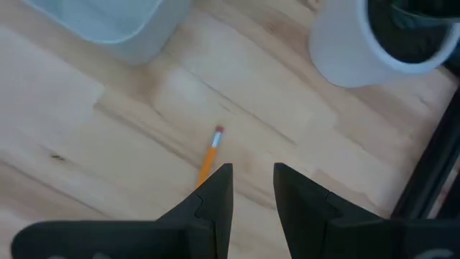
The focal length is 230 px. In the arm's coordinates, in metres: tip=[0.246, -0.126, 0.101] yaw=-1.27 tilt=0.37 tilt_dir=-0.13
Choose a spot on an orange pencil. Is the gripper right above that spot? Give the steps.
Orange pencil: at (210, 158)
Spot straight below the gripper: (221, 147)
Gap right in the picture ~ -0.011 m
Gap up in the picture ~ -0.010 m
Picture right, in the arm's axes = (cos(yaw), sin(yaw)) = (cos(-1.27), sin(-1.27)) = (0.296, -0.955)
Picture up, in the arm's axes = (-sin(yaw), cos(yaw)) = (0.955, 0.296)
Move = gap right * picture right + gap up * picture up = -0.011 * (0.296, -0.955) + (-0.010) * (0.955, 0.296) = (-0.013, 0.008) m
Target = tip + move = (0.246, -0.126) + (-0.013, 0.008) = (0.233, -0.118) m
Distance to move = sqrt((-0.013)**2 + 0.008**2) = 0.015 m
Lined up (within 0.02 m)? 0.015 < 0.02, so yes
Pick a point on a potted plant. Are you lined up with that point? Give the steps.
Potted plant: at (382, 39)
Spot straight below the gripper: (221, 147)
Gap right in the picture ~ 0.114 m
Gap up in the picture ~ 0.085 m
Picture right, in the arm's axes = (cos(yaw), sin(yaw)) = (cos(-1.27), sin(-1.27)) = (0.296, -0.955)
Picture up, in the arm's axes = (-sin(yaw), cos(yaw)) = (0.955, 0.296)
Move = gap right * picture right + gap up * picture up = 0.114 * (0.296, -0.955) + 0.085 * (0.955, 0.296) = (0.115, -0.084) m
Target = tip + move = (0.246, -0.126) + (0.115, -0.084) = (0.361, -0.210) m
Distance to move = sqrt(0.115**2 + (-0.084)**2) = 0.142 m
Lined up (within 0.02 m)? 0.142 >= 0.02, so no
